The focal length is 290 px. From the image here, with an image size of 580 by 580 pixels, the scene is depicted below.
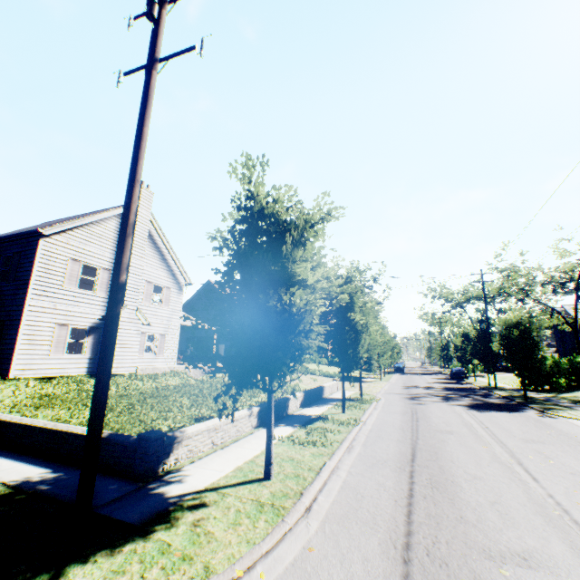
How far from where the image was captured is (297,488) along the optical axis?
601cm

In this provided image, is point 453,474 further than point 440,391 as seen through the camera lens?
No

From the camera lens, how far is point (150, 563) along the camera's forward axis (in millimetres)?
3770

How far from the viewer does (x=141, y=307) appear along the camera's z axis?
64.3 ft

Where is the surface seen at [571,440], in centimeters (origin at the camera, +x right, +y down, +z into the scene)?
(1012, 543, 1043)

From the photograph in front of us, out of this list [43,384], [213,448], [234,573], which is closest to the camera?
[234,573]

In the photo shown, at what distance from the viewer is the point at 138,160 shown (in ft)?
18.7

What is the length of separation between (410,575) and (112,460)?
6.38m

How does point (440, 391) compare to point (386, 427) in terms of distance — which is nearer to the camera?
point (386, 427)

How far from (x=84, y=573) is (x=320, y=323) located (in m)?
11.7

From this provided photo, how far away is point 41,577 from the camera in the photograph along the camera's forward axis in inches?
137

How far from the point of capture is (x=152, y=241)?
20781 millimetres

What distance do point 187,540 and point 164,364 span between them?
61.1 feet

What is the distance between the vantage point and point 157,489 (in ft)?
19.0

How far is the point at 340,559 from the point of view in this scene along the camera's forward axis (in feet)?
13.3

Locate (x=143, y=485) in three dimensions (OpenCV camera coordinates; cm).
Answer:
(-301, 402, 597)

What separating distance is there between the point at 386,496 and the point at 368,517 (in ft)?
3.40

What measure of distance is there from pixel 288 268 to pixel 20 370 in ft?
47.8

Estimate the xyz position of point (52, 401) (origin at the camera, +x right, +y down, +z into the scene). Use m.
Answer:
(-10.09, 4.75, 12.30)

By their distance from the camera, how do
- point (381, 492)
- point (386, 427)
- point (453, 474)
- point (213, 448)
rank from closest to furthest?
1. point (381, 492)
2. point (453, 474)
3. point (213, 448)
4. point (386, 427)

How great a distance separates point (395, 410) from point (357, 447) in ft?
25.5

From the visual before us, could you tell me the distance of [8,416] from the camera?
28.0 ft
